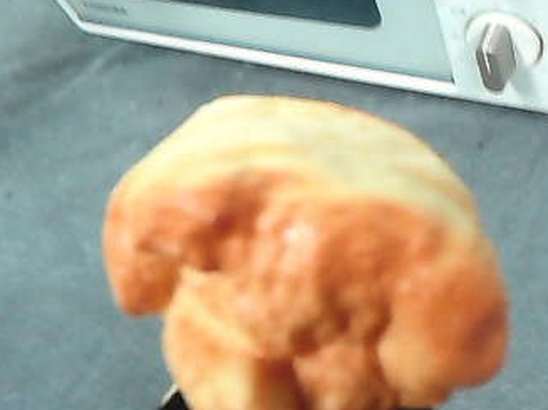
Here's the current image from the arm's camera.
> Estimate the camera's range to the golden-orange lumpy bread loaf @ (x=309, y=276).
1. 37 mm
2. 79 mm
2
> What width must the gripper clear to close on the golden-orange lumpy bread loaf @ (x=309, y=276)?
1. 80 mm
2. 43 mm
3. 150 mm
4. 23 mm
2
